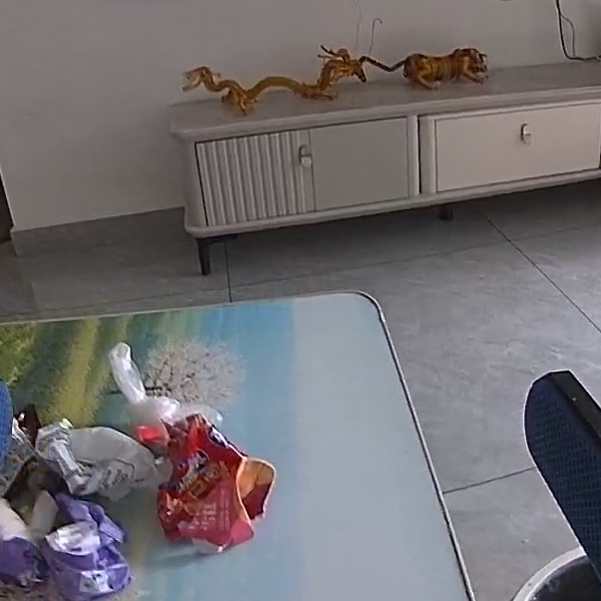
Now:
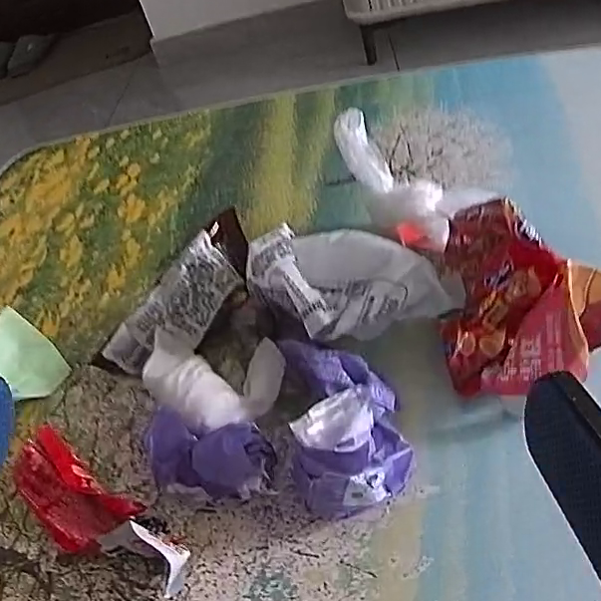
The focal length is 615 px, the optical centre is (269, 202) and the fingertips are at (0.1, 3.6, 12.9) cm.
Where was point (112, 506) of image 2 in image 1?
out of view
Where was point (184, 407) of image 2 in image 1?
out of view
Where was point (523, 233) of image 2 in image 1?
[213, 437]
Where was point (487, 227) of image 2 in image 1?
[185, 433]
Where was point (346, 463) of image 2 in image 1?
[78, 563]
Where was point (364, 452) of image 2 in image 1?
[90, 558]
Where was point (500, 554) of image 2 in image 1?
out of view
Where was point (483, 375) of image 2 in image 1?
[179, 525]
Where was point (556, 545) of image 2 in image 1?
out of view
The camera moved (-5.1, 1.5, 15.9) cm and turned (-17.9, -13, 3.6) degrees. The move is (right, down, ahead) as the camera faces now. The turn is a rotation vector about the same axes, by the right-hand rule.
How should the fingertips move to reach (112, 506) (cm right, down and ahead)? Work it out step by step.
In image 1: out of view, so can't triangulate
Depth by eye ≈ 24.4 cm
Right of the camera ≈ -7.0 cm
Down from the camera ≈ 13.6 cm
From the fingertips = (right, down, depth) - fingertips = (-7.0, 13.6, 24.4) - (0.1, 3.6, 12.9) = (-7.1, 10.0, 11.5) cm
Between the fingers? no
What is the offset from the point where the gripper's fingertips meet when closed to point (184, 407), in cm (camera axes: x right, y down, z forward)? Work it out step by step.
In image 1: out of view, so can't triangulate
Depth by eye ≈ 25.6 cm
Right of the camera ≈ -3.7 cm
Down from the camera ≈ 8.9 cm
From the fingertips = (right, down, depth) - fingertips = (-3.7, 8.9, 25.6) - (0.1, 3.6, 12.9) = (-3.8, 5.3, 12.7) cm
Between the fingers? no
